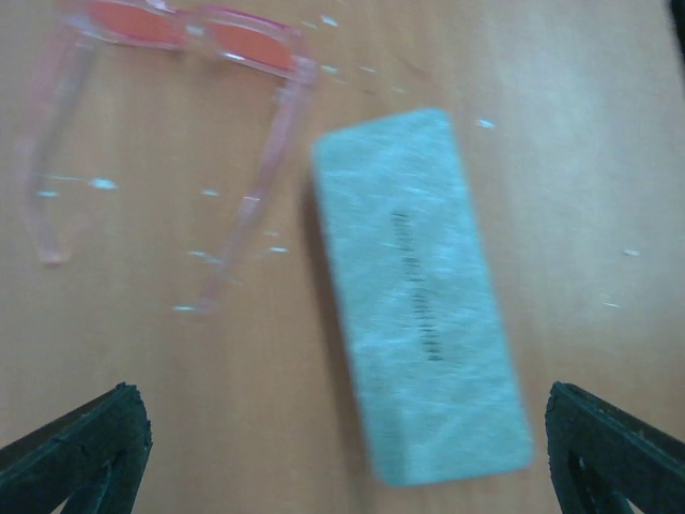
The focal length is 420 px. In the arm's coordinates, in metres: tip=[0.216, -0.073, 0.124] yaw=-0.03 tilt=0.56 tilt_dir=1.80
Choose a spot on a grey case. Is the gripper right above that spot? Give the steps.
Grey case: at (436, 390)
Going straight down, the gripper lands at: (376, 362)
Gap right in the picture ≈ 0.025 m
Gap up in the picture ≈ -0.011 m
Picture right, in the arm's axes = (cos(yaw), sin(yaw)) = (cos(-0.03), sin(-0.03)) = (1.000, -0.030)
Picture up, in the arm's axes = (-sin(yaw), cos(yaw)) = (0.030, 1.000)
Move = gap right × picture right + gap up × picture up = 0.025 × (1.000, -0.030) + (-0.011) × (0.030, 1.000) = (0.025, -0.012) m
Target = tip + move = (0.216, -0.073) + (0.025, -0.012) = (0.241, -0.085) m
Length of the move = √(0.025² + (-0.012)²) = 0.028 m
Lined up (within 0.02 m)? 0.028 ≥ 0.02, so no
